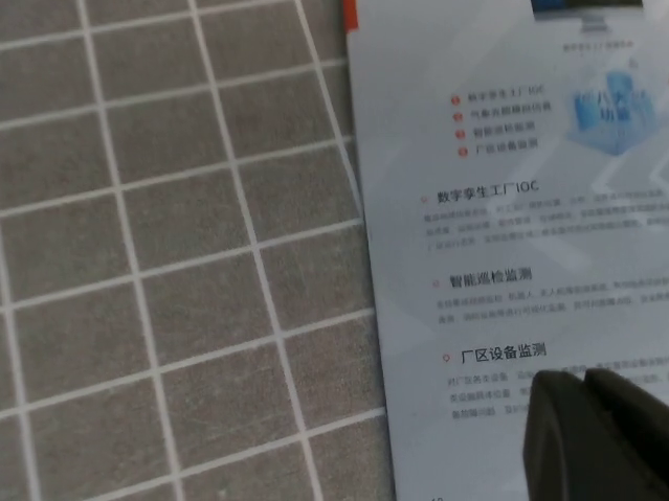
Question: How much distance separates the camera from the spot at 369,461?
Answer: I'd say 25.8 centimetres.

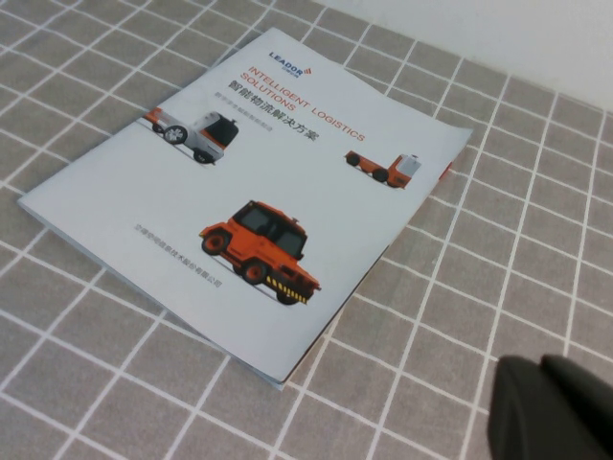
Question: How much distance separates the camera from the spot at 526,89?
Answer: I'd say 55.9 centimetres.

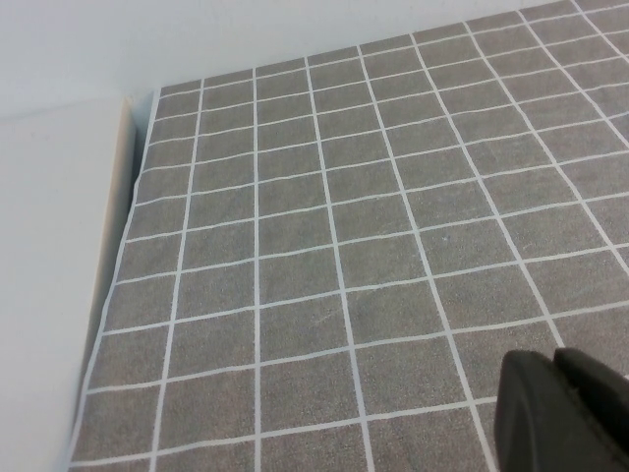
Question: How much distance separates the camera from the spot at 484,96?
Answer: I'd say 47.7 centimetres.

